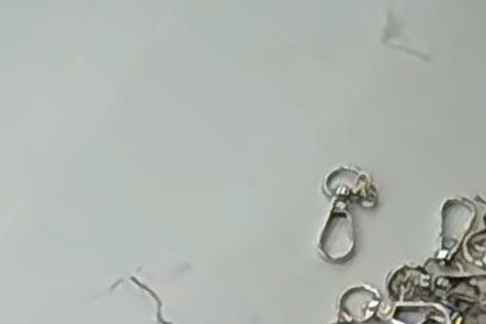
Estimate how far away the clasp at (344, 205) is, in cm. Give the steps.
Opposite edges: (349, 166), (341, 264)
Real span ≈ 3.6 cm
Span in pixels = √((349 − 341)² + (264 − 166)²) = 98 px
Focal length ≈ 910 px
Depth = focal length × real span / span in pixels = 910 × 3.6 / 98 = 33.4 cm
